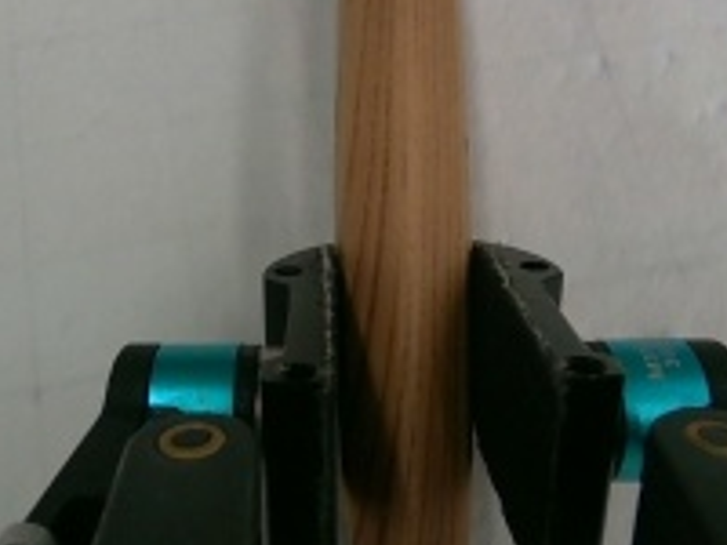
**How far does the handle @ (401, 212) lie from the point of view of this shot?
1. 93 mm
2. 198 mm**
1

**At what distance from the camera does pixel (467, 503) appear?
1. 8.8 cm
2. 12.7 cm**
1

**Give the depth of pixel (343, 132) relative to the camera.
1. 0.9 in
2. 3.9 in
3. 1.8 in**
2

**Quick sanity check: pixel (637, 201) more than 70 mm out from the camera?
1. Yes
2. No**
1

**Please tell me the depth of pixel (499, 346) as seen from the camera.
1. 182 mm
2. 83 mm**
2

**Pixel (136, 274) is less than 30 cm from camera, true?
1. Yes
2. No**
1

